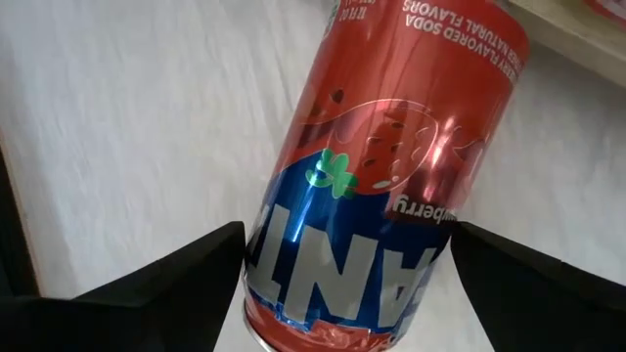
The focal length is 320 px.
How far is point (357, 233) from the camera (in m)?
0.082
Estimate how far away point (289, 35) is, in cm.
14.6
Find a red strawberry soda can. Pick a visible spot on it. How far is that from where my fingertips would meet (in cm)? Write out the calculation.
Where the fingertips would meet: at (345, 234), depth ~ 11.0 cm
Red strawberry soda can: at (392, 167), depth ~ 8.0 cm
Forward = object depth - fingertip depth = 8.0 - 11.0 = -3.0 cm
Right of the fingertips ~ 0.9 cm
Down from the fingertips ~ -2.2 cm
Straight-line distance = sqrt(forward**2 + right**2 + down**2) = sqrt((-3.0)**2 + 0.9**2 + (-2.2)**2) = 3.8 cm
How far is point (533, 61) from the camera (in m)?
0.130
